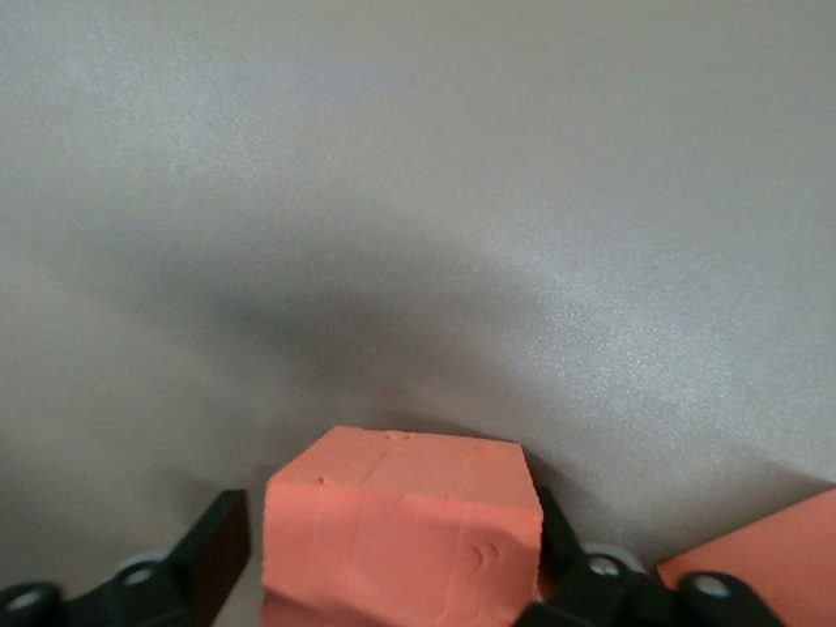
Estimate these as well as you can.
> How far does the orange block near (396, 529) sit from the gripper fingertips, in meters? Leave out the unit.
0.056
